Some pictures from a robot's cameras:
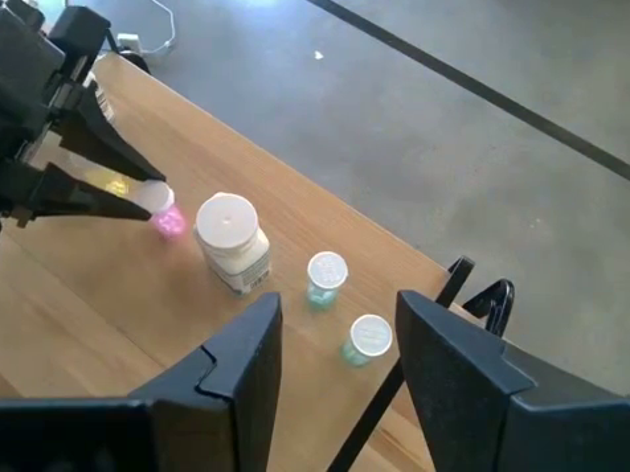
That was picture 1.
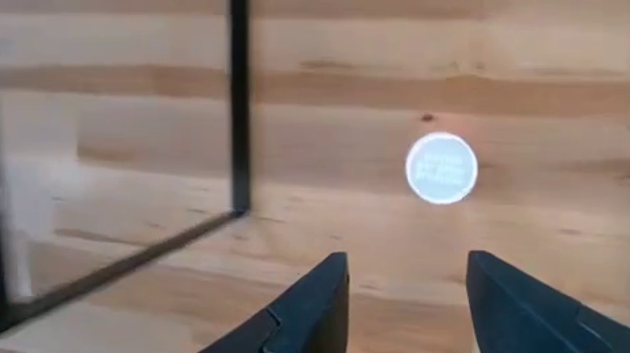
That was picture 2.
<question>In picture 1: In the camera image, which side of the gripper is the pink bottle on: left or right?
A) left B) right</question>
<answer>A</answer>
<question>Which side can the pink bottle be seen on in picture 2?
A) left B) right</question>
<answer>B</answer>
